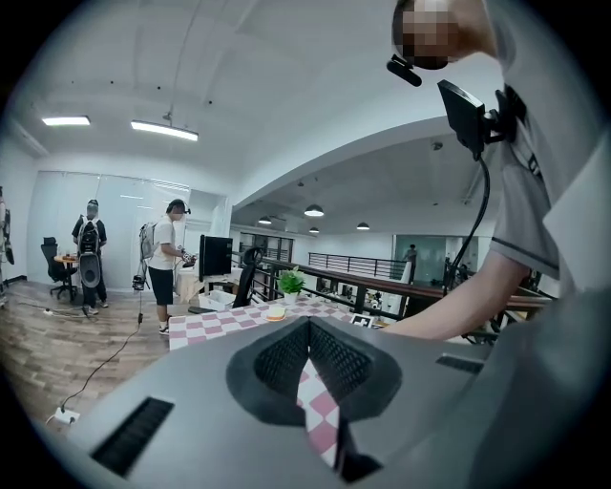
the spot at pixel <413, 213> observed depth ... 478.8 cm
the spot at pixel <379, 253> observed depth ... 593.0 cm
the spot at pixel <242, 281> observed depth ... 111.4 cm
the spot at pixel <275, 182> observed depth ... 206.6 cm
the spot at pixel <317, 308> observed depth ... 101.1 cm
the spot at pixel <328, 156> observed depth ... 133.5 cm
